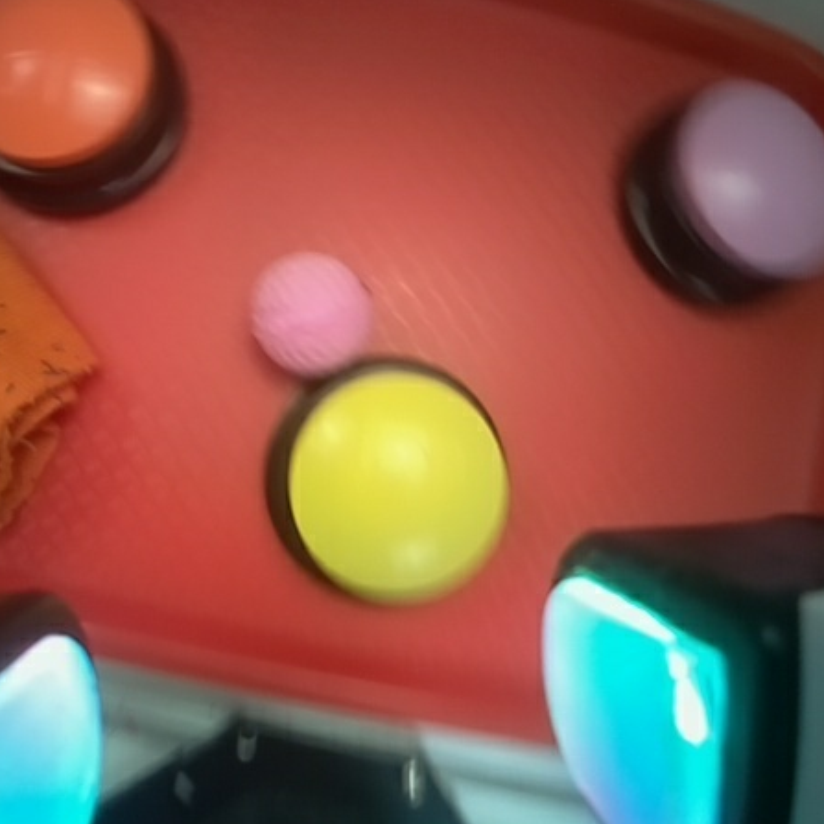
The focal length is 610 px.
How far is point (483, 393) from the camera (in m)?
0.242
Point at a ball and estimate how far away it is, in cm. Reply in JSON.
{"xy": [310, 310], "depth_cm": 21.4}
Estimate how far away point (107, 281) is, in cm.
23.6
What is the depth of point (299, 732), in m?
0.232
